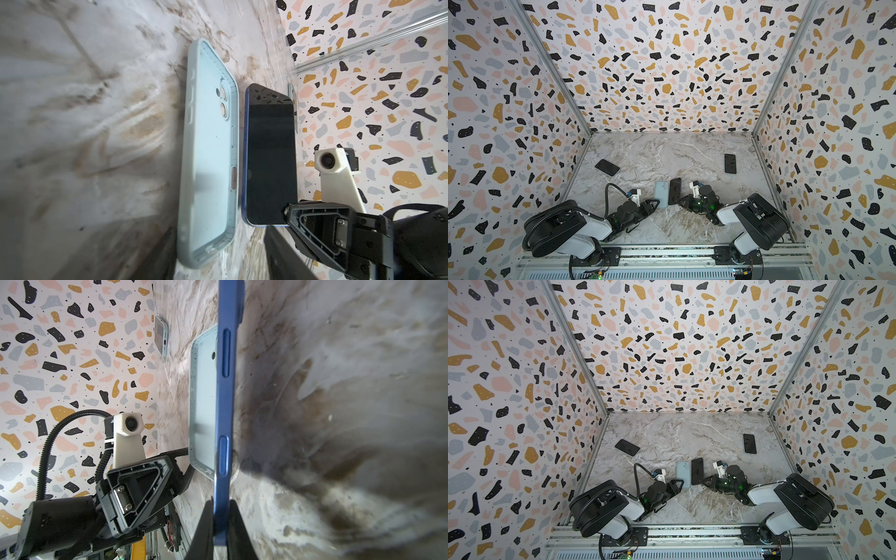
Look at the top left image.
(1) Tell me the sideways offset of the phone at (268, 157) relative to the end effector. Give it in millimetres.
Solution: 54 millimetres right
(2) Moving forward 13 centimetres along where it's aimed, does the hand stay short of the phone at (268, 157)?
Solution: no
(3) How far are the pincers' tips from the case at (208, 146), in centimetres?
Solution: ~6.2 centimetres
